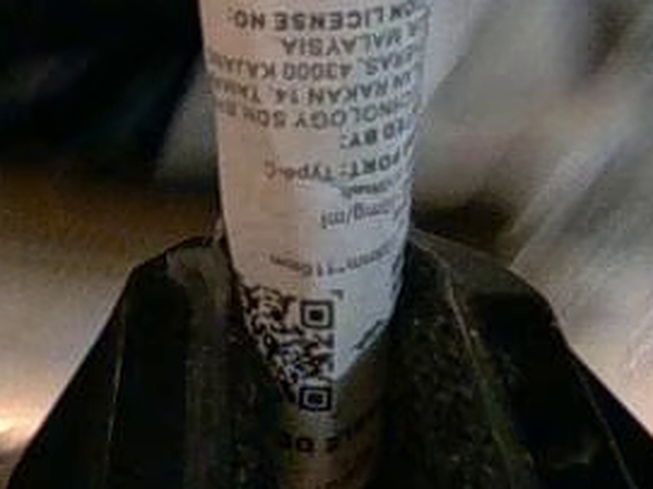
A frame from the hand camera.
### Give me the depth of the spot at pixel (377, 140).
6.8 centimetres

### is the spot at pixel (478, 326) further away than 4 centimetres from cam
yes

### Is the spot at pixel (396, 27) less than 4.7 centimetres out from the lens?
no

### Is the spot at pixel (324, 83) less than 4 centimetres away from where the picture was taken?
no

### Let me know the depth of the spot at pixel (420, 256).
8.2 centimetres

### How far from the camera would you say the spot at pixel (191, 446) is?
6.5 centimetres

### What depth would a depth sensor at the camera report for the spot at pixel (567, 405)?
7.0 centimetres

